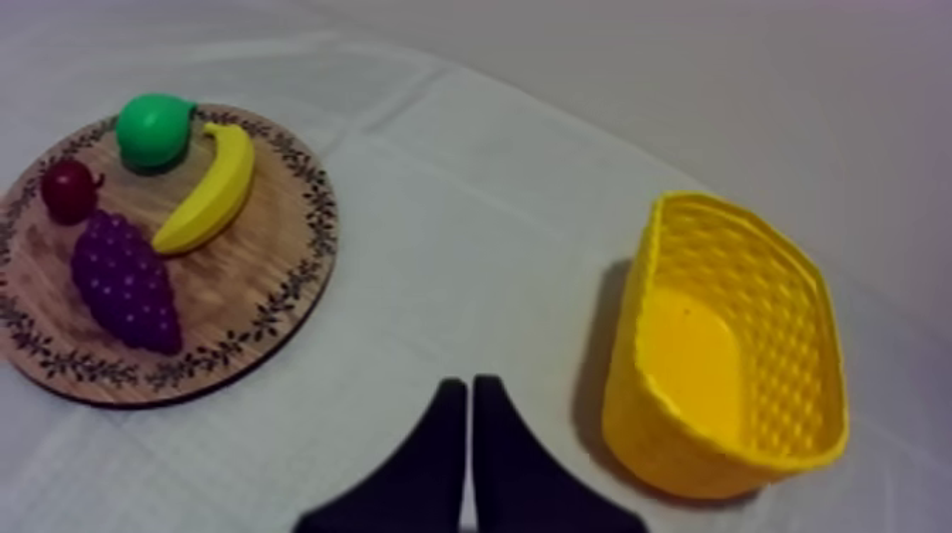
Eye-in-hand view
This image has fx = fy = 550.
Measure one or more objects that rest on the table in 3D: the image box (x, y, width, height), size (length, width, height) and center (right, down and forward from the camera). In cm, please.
yellow plastic basket: [602, 193, 247, 306]; [21.8, 17.6, 10.2]; [17.1, 6.1, 37.0] cm

